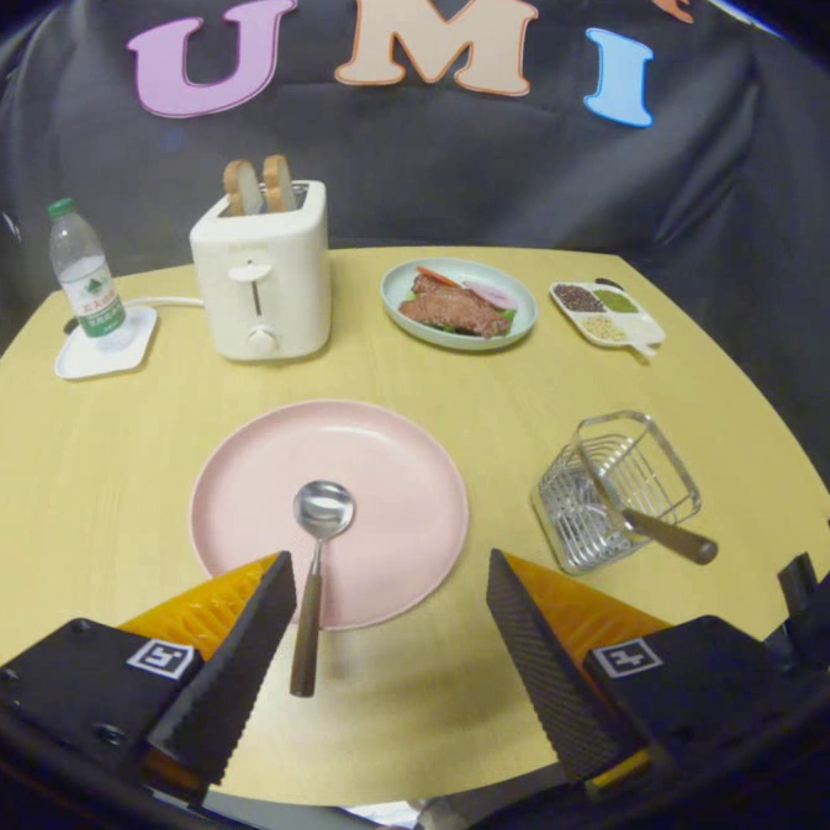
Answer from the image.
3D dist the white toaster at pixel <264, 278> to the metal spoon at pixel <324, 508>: 9.0 inches.
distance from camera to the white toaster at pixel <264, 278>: 12.9 inches.
